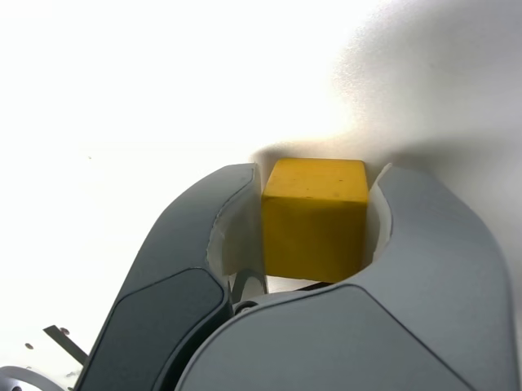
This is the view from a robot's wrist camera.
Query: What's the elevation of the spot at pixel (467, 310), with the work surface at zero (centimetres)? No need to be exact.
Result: 10
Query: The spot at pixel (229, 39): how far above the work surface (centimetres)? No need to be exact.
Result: 0
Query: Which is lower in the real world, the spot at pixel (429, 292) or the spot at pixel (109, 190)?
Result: spot at pixel (109, 190)
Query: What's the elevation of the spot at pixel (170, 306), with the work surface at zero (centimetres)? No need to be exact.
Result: 10
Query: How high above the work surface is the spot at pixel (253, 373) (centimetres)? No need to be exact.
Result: 11
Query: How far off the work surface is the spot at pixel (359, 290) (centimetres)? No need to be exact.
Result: 9
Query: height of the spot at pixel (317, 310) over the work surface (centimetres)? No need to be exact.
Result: 10
